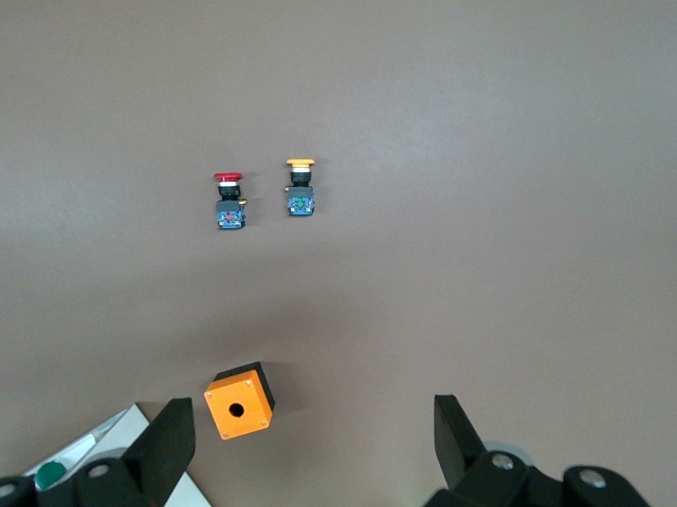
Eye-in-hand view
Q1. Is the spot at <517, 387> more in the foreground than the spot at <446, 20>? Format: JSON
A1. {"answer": false}

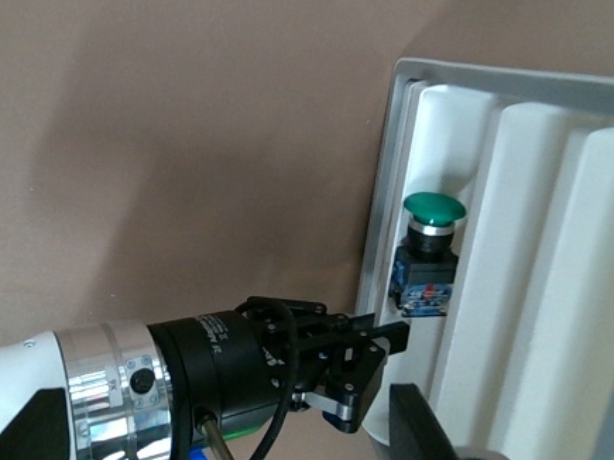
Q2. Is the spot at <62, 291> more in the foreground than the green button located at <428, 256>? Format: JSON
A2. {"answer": false}

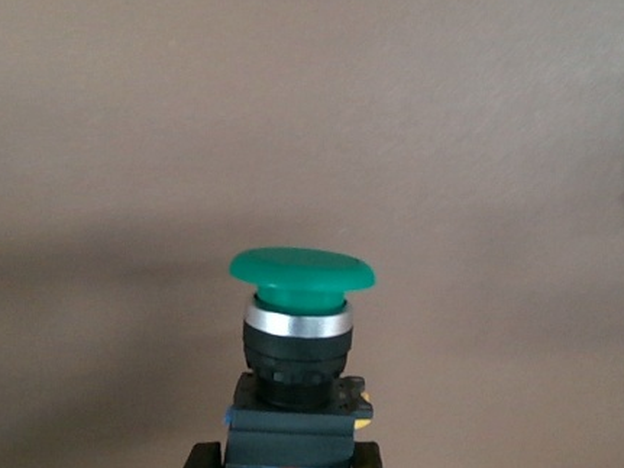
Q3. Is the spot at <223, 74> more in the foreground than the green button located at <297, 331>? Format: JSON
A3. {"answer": false}

